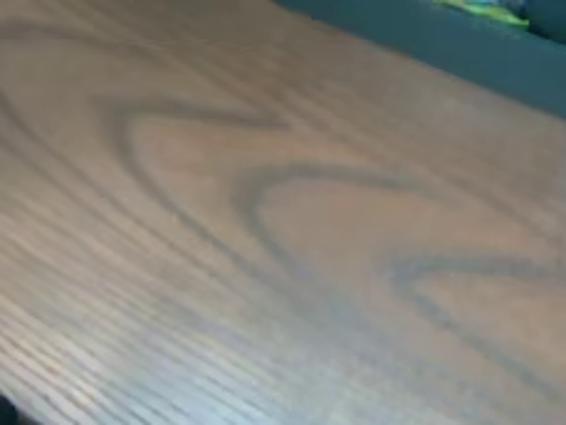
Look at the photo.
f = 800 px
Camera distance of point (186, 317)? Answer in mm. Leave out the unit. 439
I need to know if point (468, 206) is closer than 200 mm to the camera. No
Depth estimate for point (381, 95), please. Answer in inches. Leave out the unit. 17.5
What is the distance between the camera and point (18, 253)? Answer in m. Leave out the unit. 0.477
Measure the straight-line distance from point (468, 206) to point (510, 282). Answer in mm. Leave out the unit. 46
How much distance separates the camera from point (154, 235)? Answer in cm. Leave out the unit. 45.7
